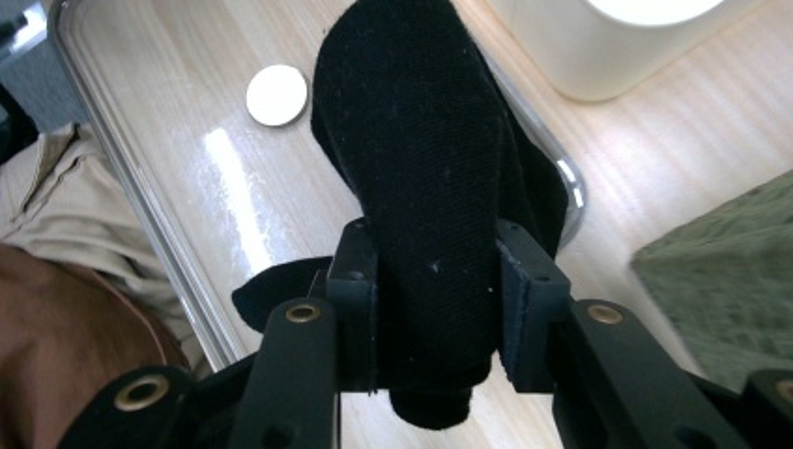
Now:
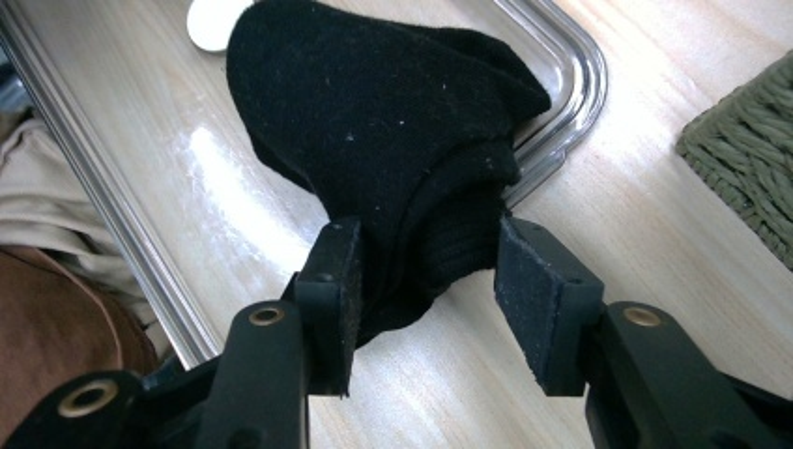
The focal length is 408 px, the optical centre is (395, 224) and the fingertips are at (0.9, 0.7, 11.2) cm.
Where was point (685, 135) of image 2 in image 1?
[639, 256]
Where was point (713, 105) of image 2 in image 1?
[661, 236]
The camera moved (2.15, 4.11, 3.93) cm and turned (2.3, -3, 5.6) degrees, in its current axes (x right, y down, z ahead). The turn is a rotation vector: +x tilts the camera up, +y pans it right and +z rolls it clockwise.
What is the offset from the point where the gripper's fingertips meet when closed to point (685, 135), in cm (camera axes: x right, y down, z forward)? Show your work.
Match in image 1: (639, 256)
Lens distortion: small
Without the rotation = (639, 256) rotated by (-2.3, 3, -5.6) degrees = (673, 248)
Parallax in y = 248 − 135 = 113 px
Pixels from centre = 248 − 224 = 24 px
Depth = (focal length × move down − pixels from centre × move ahead) ÷ parallax = (408 × 4.11 − 24 × 3.93) ÷ 113 = (1676.88 − 94.32) ÷ 113 = 1582.56 ÷ 113 = 14.0 cm
Right of the camera = (x − centre x) × depth ÷ focal length = (685 − 395) × 14.0 ÷ 408 = 10.0 cm
Down from the camera = (y − centre y) × depth ÷ focal length = (135 − 224) × 14.0 ÷ 408 = -3.1 cm
Offset = (right, down, depth) − fingertips = (10.0, -3.1, 14.0) − (0.9, 0.7, 11.2) = (9.1, -3.8, 2.8) cm
If I closed now, would that point be between the fingertips? no
